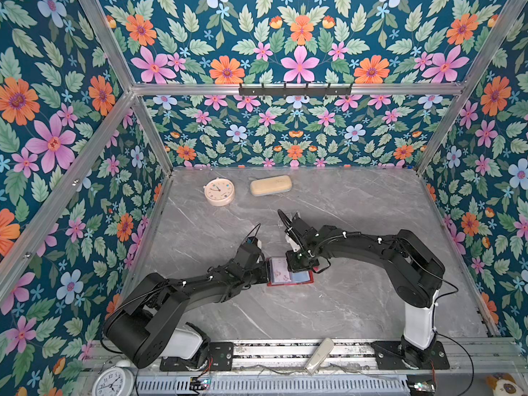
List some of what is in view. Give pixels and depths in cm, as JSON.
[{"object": "pink round clock", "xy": [219, 191], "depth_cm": 111.6}, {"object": "white remote control", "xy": [325, 346], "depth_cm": 74.1}]
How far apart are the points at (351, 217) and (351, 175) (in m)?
0.248
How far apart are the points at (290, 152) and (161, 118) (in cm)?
55.4
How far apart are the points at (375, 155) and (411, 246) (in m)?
0.768
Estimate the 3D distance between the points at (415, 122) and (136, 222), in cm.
118.9
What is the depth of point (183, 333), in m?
0.574
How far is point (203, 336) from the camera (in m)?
0.656
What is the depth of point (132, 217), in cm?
100.7
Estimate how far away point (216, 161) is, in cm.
124.7
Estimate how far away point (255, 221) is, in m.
1.052
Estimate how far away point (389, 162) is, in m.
1.252
